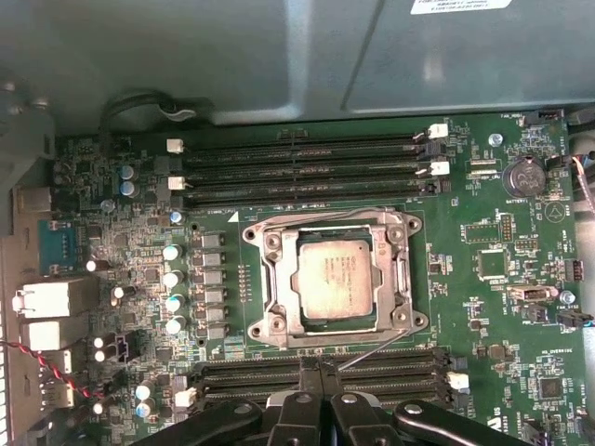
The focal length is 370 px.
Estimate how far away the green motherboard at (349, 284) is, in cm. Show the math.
Physical size ≈ 27.5 cm
Endpoints: (101, 292), (580, 277)
Size in the image = sqrt((580 - 101)^2 + (292 - 277)^2) = 479 px
Distance from the camera = focal length * physical size / size in the image = 370 * 27.5 / 479 = 21.2 cm
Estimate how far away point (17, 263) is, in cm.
18.3
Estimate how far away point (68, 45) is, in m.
0.13
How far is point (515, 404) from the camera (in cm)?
21.1
